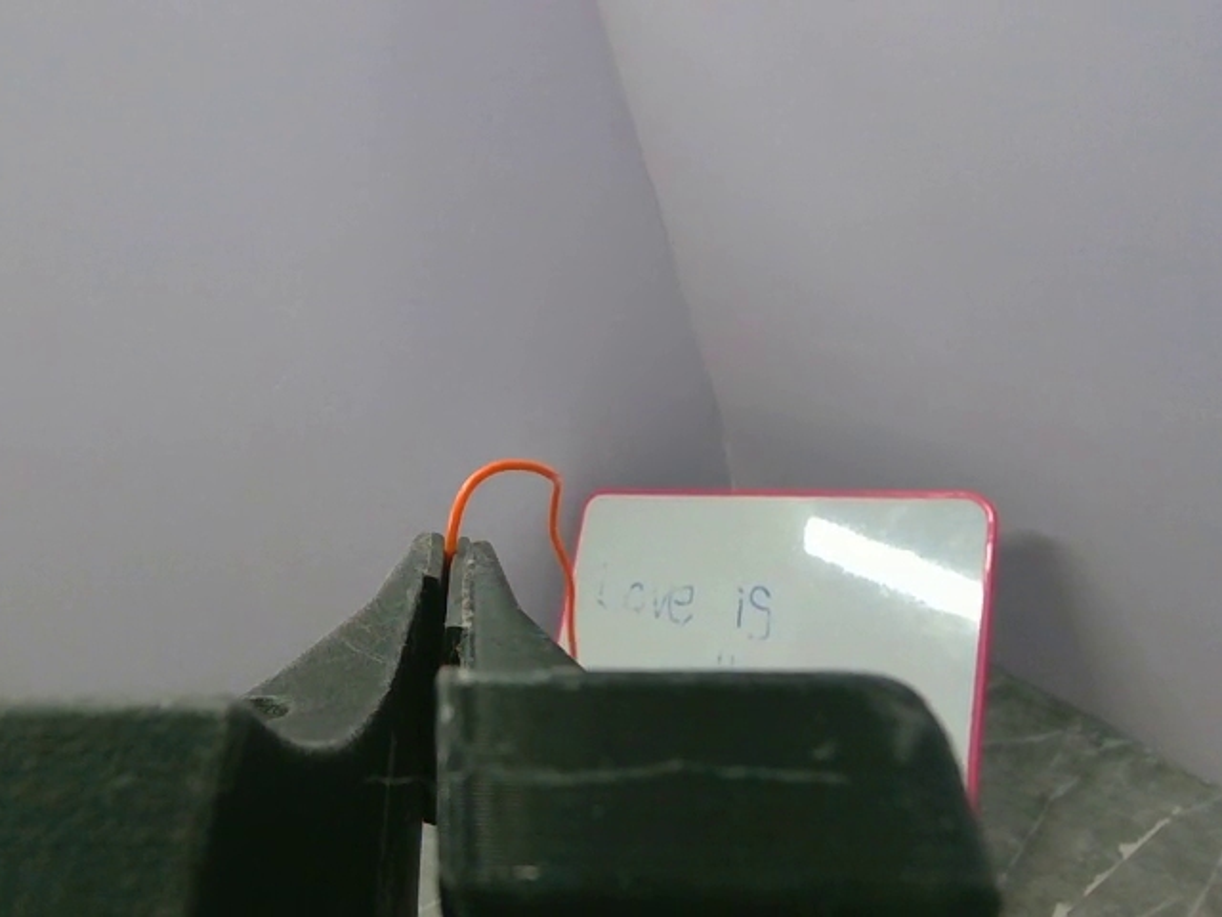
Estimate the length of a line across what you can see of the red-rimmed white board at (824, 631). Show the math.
True size ≈ 39.4 cm
Endpoints: (575, 612), (988, 645)
Apparent size = √((988 - 575)² + (645 - 612)²) = 414 px
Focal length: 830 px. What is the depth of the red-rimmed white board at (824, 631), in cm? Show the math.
Distance = focal length × true size / apparent size = 830 × 39.4 / 414 = 79.0 cm
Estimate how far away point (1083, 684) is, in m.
0.692
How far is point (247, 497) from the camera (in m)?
0.802
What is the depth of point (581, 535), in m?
0.924
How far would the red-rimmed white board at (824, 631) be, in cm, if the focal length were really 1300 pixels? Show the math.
Distance = focal length × true size / apparent size = 1300 × 39.4 / 414 = 123.7 cm
